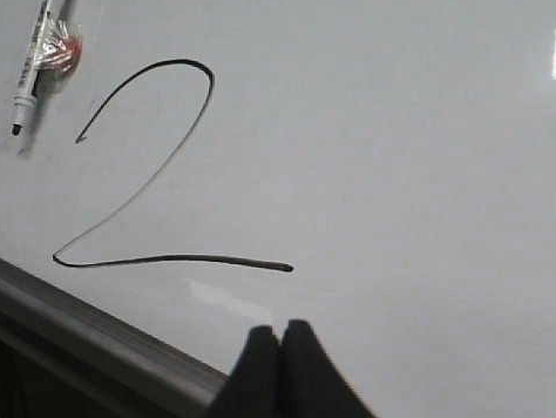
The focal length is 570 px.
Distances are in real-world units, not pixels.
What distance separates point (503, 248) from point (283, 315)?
11.3 centimetres

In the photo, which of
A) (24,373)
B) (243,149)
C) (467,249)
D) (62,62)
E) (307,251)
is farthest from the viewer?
(24,373)

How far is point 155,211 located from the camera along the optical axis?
13.97 inches

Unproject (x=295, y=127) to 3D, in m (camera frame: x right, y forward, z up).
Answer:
(0.010, 0.325, 0.046)

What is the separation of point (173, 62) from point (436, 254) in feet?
0.710

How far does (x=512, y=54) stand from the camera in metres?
0.279

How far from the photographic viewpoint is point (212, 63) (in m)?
0.365

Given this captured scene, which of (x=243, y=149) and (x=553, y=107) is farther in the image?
(x=243, y=149)

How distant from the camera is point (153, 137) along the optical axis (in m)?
0.372

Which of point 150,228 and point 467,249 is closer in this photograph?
point 467,249

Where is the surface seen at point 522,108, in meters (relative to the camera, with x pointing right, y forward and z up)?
(0.115, 0.270, 0.047)

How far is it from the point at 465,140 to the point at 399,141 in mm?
32

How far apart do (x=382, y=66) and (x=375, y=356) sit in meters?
0.151

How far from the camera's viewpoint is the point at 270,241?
0.313 m

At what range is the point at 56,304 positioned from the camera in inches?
14.34

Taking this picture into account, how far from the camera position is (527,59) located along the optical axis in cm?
27.6

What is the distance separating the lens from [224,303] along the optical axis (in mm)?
316

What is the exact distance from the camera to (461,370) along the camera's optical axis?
252mm

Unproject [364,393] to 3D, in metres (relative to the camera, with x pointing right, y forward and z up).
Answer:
(0.040, 0.268, -0.086)

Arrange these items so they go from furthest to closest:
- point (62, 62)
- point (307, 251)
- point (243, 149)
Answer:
1. point (62, 62)
2. point (243, 149)
3. point (307, 251)

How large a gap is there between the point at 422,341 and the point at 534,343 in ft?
0.152

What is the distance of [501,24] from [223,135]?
163 mm

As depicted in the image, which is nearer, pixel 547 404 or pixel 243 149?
pixel 547 404
